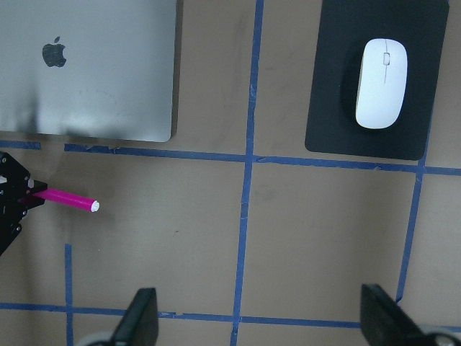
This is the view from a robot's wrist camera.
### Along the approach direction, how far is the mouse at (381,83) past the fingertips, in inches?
It's 10.9 in.

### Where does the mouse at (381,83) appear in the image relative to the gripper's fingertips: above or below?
In the image, the mouse at (381,83) is above the gripper's fingertips.

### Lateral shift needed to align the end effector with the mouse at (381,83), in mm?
175 mm to the right.

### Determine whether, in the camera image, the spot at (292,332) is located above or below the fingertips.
In the camera image, the spot at (292,332) is below the fingertips.

